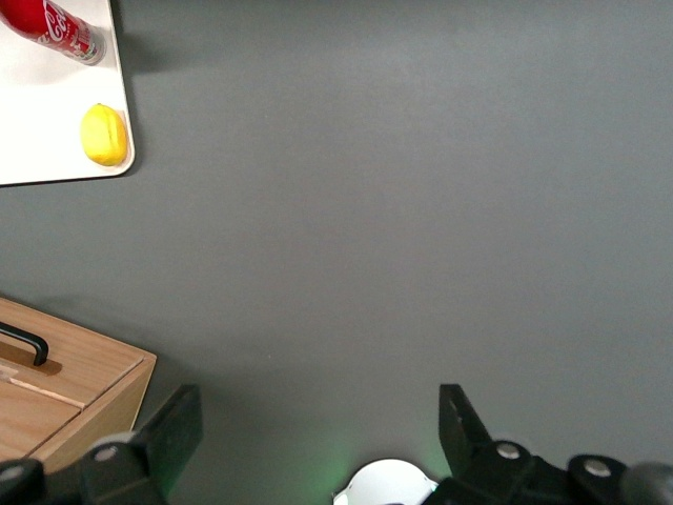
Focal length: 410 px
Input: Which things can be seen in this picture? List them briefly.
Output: Red can, yellow object, white tray, wooden box, black gripper, white rounded object, grey surface
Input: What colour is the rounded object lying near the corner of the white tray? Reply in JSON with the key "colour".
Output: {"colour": "yellow"}
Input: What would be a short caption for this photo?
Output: Robot gripper above a grey tabletop
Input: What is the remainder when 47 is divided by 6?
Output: The remainder is 5, because 6 times 7 is 42.
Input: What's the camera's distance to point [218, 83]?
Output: 0.575 m.
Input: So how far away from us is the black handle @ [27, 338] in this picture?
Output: 0.511 m.
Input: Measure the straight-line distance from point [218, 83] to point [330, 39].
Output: 0.172 m.
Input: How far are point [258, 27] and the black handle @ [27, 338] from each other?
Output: 0.513 m.
